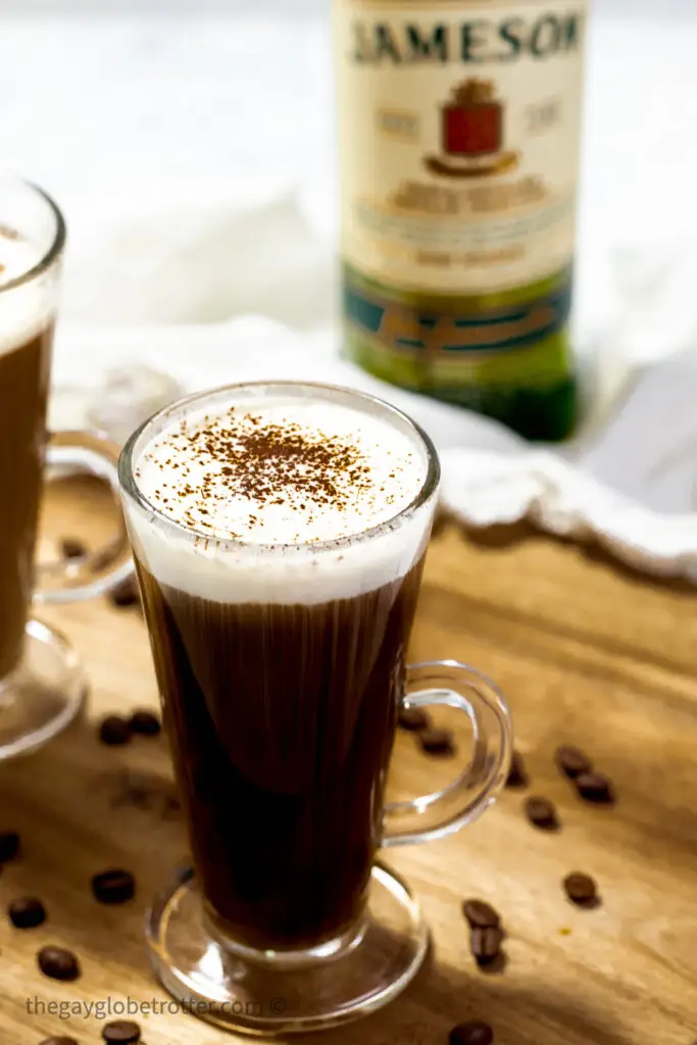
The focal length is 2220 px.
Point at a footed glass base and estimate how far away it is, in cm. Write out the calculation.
Location: (287, 977)
Opposite edges: (155, 971), (425, 956)
Size in pixels = √((425 - 155)² + (971 - 956)²) = 270 px
Real size ≈ 6.9 cm
Depth = focal length · real size / size in pixels = 2220 · 6.9 / 270 = 56.7 cm
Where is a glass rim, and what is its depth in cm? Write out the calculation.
Location: (278, 547)
Opposite edges: (118, 468), (438, 471)
Size in pixels = √((438 - 118)² + (471 - 468)²) = 320 px
Real size ≈ 7.3 cm
Depth = focal length · real size / size in pixels = 2220 · 7.3 / 320 = 50.6 cm
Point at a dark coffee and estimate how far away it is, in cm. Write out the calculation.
Location: (284, 749)
Opposite edges: (287, 947), (290, 593)
Size in pixels = √((290 - 287)² + (947 - 593)²) = 354 px
Real size ≈ 8.4 cm
Depth = focal length · real size / size in pixels = 2220 · 8.4 / 354 = 52.7 cm
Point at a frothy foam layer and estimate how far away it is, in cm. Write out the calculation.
Location: (280, 498)
Opposite edges: (132, 513), (418, 492)
Size in pixels = √((418 - 132)² + (513 - 492)²) = 287 px
Real size ≈ 6.6 cm
Depth = focal length · real size / size in pixels = 2220 · 6.6 / 287 = 51.1 cm
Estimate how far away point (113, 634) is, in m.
0.69
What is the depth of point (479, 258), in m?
0.75
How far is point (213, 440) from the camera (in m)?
0.53
